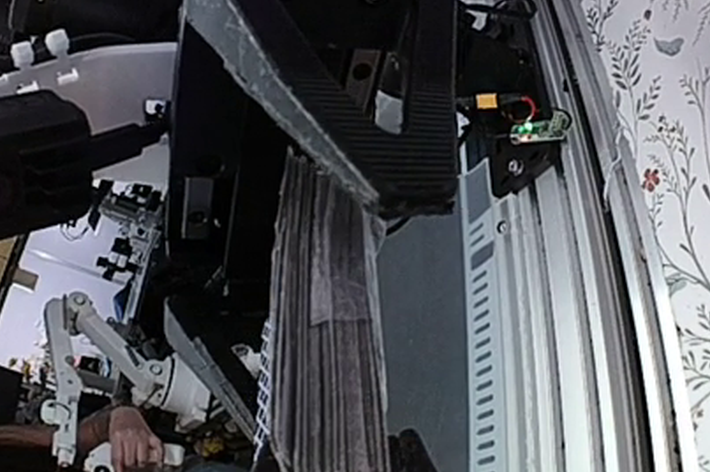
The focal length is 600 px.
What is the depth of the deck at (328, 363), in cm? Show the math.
Actual size: about 1.7 cm
Opposite edges: (269, 367), (383, 361)
Size in pixels = sqrt((383 - 269)^2 + (367 - 361)^2) = 114 px
Distance = focal length * actual size / size in pixels = 600 * 1.7 / 114 = 8.9 cm
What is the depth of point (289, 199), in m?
0.122
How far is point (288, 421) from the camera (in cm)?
7.7
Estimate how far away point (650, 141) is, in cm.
33.6
